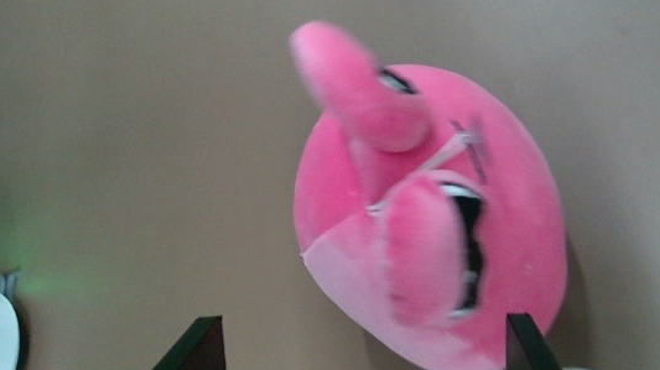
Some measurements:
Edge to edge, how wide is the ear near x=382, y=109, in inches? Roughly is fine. The ear near x=382, y=109: about 1 in.
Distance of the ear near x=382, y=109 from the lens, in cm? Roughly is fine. Approximately 18 cm.
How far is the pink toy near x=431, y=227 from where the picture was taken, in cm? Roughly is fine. It's 16 cm away.
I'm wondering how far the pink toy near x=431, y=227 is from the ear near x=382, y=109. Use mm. They're about 50 mm apart.
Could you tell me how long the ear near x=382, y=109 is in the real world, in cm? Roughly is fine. 7 cm end to end.
